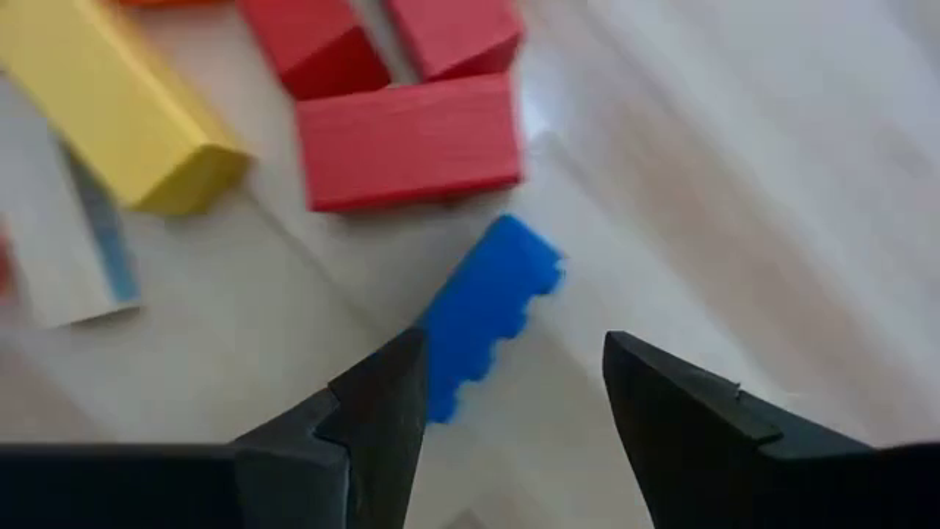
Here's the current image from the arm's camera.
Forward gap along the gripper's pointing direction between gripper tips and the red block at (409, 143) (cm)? 3.5 cm
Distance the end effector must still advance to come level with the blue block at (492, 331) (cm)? 2.0 cm
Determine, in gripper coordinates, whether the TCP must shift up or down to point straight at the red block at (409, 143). up
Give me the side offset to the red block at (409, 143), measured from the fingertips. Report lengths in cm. left 2.9 cm
